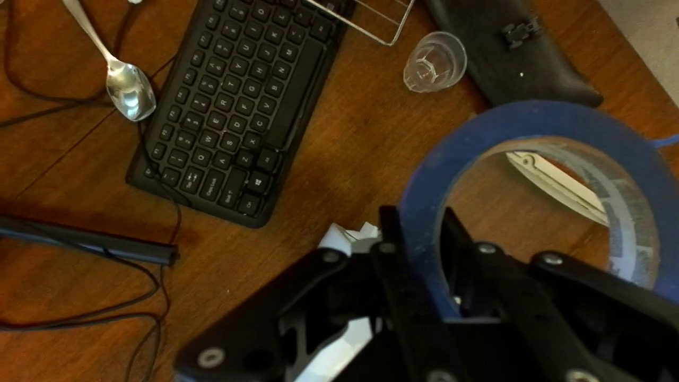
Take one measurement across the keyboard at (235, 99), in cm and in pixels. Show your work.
Physical size ≈ 13.5 cm
Opposite edges: (170, 73), (305, 128)
Apparent size = √((305 - 170)² + (128 - 73)²) = 146 px
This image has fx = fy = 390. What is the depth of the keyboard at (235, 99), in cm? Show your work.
Depth = focal length · physical size / apparent size = 390 · 13.5 / 146 = 36.1 cm
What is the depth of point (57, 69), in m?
0.365
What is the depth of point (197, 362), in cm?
8.0
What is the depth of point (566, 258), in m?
0.120
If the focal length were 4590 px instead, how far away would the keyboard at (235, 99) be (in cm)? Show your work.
Depth = focal length · physical size / apparent size = 4590 · 13.5 / 146 = 424.4 cm
